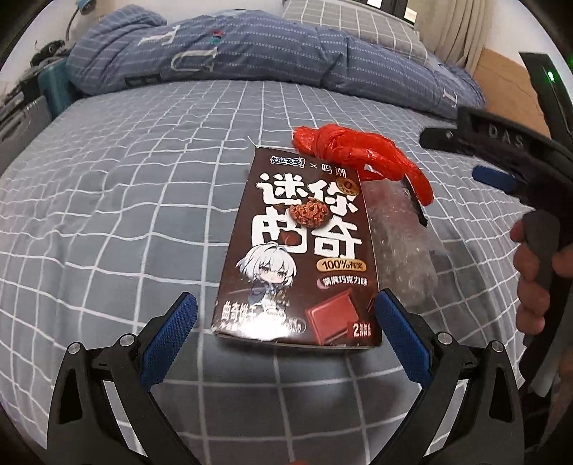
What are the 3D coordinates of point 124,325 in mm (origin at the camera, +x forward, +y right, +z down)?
(113, -110, 62)

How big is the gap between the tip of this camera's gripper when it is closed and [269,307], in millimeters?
29

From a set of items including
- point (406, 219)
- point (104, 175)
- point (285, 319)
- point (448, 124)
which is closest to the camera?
point (285, 319)

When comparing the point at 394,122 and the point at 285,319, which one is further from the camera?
the point at 394,122

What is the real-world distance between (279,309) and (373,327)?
0.165ft

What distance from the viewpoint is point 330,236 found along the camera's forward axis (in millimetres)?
130

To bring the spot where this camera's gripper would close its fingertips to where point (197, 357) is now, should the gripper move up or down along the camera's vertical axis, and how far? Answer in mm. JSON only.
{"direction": "down", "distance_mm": 43}

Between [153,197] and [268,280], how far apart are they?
0.156m

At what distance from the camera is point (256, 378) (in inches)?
4.54

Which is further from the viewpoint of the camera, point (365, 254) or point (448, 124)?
point (448, 124)

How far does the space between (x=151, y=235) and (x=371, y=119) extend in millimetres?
531

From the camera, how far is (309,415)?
0.327 feet

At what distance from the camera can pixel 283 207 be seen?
0.138 metres

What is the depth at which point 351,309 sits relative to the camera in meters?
0.105

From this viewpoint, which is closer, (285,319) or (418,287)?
(285,319)

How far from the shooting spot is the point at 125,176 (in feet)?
0.675

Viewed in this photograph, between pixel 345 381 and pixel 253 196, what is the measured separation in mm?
136

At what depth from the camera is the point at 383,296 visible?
0.320ft

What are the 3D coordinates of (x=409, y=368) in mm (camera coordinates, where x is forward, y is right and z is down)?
(62, 47, 51)

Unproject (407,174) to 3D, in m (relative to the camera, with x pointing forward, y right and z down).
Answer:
(0.149, 0.096, -0.048)

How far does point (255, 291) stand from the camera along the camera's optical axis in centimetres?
10.7

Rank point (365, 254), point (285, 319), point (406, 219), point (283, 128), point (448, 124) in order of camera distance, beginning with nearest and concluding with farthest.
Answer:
1. point (285, 319)
2. point (365, 254)
3. point (406, 219)
4. point (283, 128)
5. point (448, 124)

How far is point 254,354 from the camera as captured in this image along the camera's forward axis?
0.413 feet

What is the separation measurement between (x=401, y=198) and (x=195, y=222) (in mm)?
181

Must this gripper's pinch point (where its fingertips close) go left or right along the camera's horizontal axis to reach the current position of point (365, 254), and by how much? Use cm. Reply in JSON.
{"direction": "right", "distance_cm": 4.9}

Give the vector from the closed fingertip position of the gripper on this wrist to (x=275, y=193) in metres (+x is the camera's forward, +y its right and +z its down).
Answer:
(0.013, -0.006, -0.062)

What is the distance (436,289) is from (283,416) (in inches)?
6.68
